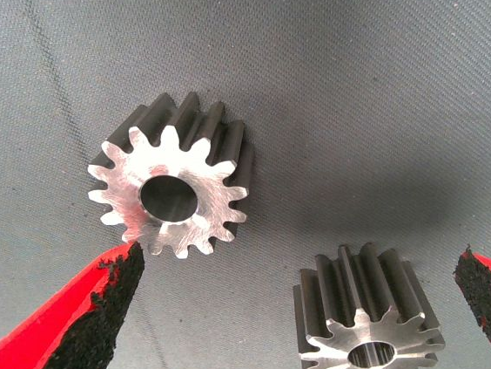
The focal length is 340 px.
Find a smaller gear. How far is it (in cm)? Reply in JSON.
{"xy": [369, 325], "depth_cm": 10.0}
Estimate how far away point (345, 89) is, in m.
0.097
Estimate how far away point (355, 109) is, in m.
0.100
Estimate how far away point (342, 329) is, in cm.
10.1
